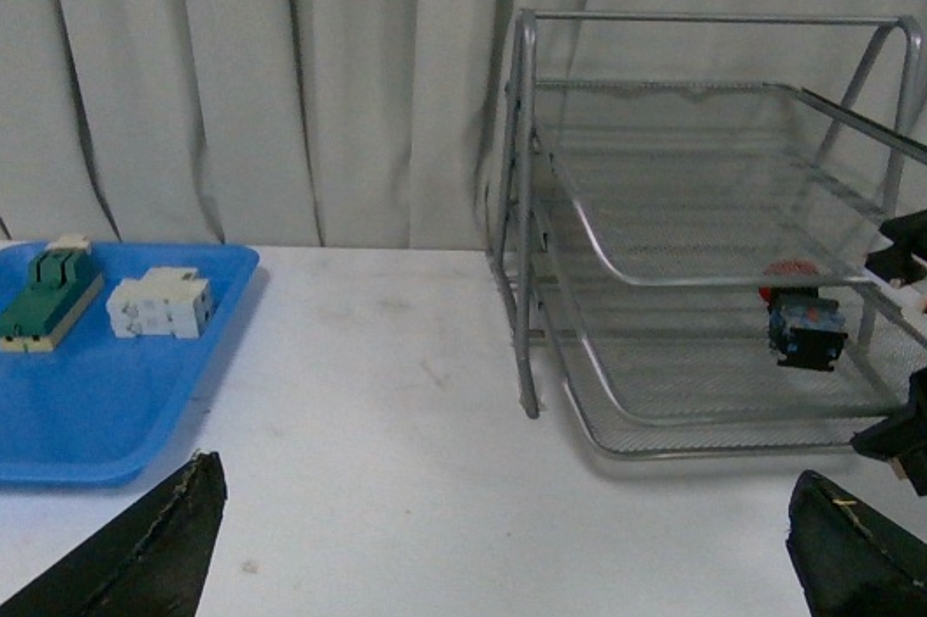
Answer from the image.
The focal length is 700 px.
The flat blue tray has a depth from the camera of 529 millimetres.
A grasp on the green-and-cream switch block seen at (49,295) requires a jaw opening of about 53 millimetres.
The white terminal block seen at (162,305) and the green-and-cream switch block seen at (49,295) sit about 102 millimetres from each other.
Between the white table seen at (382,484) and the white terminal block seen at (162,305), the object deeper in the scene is the white terminal block.
